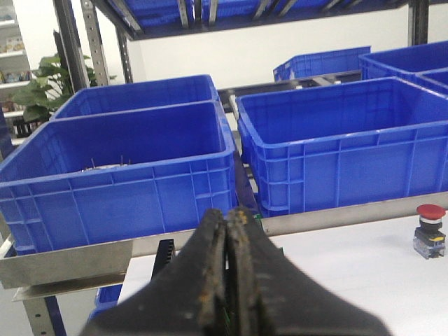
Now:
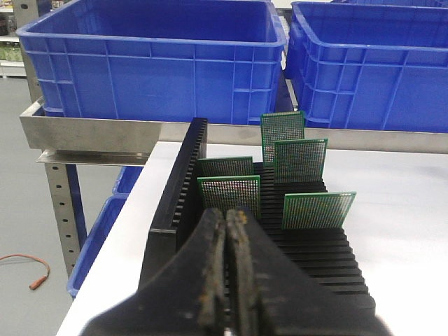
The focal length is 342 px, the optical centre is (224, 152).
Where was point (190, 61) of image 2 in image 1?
[151, 180]
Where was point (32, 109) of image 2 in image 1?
[3, 249]
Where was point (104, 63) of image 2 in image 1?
[70, 197]
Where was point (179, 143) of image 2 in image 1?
[153, 256]
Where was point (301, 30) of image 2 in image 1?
[247, 129]
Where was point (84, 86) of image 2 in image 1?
[52, 221]
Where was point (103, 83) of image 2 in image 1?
[70, 215]
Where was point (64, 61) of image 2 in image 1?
[31, 203]
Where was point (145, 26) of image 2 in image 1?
[107, 140]
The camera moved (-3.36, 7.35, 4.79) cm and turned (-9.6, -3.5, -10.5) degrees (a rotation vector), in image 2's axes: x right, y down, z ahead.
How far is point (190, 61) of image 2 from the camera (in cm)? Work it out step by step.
Match in image 1: (151, 180)
Lens distortion: small
Without the rotation = (151, 180) rotated by (9.6, 3.5, 10.5) degrees = (174, 111)
Shift in y = 111 - 61 = 50 px
Pixels from centre = 111 - 152 = -41 px
Depth = (focal length · move down - pixels from centre · move ahead) / shift = (342 · 7.35 - (-41) · 4.79) / 50 = (2513.7 - (-196.39)) / 50 = 2710.09 / 50 = 54.2 cm
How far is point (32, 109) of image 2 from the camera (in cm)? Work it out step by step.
Match in image 1: (3, 249)
Lens distortion: small
Without the rotation = (3, 249) rotated by (9.6, 3.5, 10.5) degrees = (28, 150)
Shift in y = 150 - 109 = 41 px
Pixels from centre = 150 - 152 = -2 px
Depth = (focal length · move down - pixels from centre · move ahead) / shift = (342 · 7.35 - (-2) · 4.79) / 41 = (2513.7 - (-9.58)) / 41 = 2523.28 / 41 = 61.5 cm
